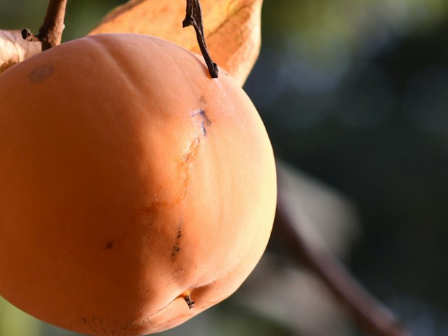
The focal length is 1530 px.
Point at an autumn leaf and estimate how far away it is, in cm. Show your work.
Location: (217, 22)
Endpoints: (111, 12), (259, 31)
Apparent size = sqrt((259 - 111)^2 + (31 - 12)^2) = 149 px
Actual size: about 3.8 cm
Distance from the camera = focal length * actual size / apparent size = 1530 * 3.8 / 149 = 39.0 cm
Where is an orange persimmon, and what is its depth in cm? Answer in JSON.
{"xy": [112, 185], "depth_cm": 32.6}
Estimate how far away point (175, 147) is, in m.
0.333
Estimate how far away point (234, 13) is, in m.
0.388
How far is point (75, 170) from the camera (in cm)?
32.6
